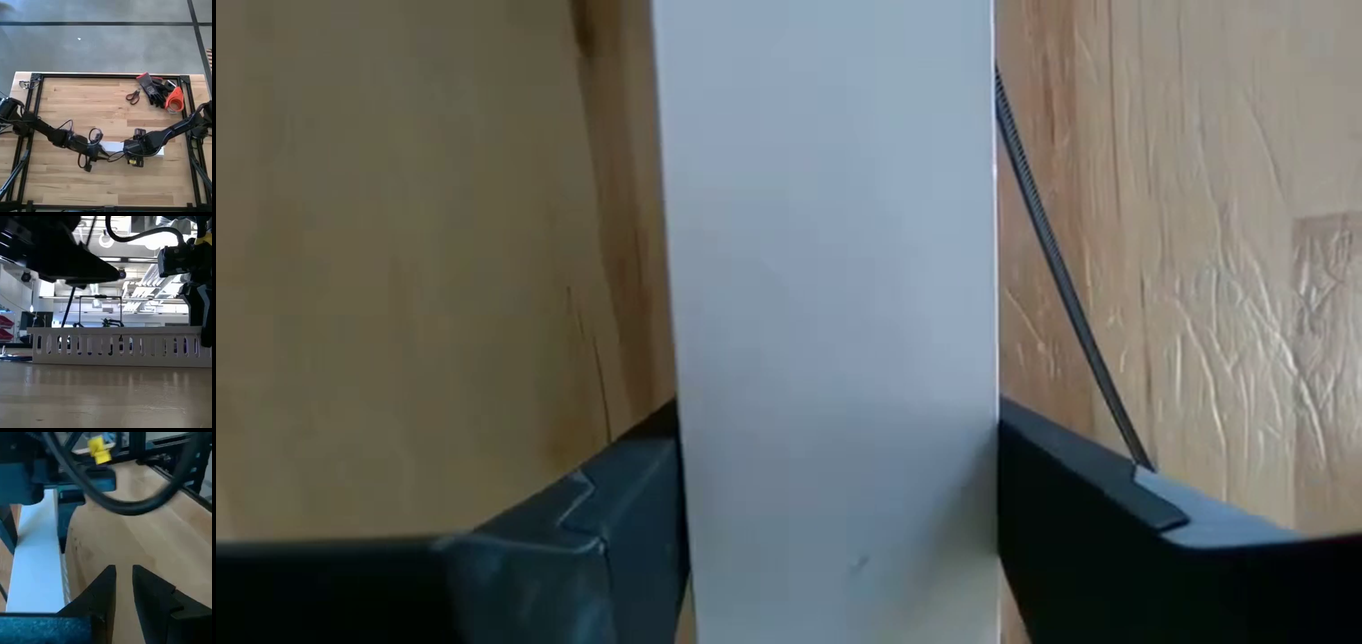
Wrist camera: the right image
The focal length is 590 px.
Using the gripper's own axes, the move from the fingertips to the flat white strip at pixel <832, 269> is 0.005 m to the left, 0.034 m up and 0.017 m back.
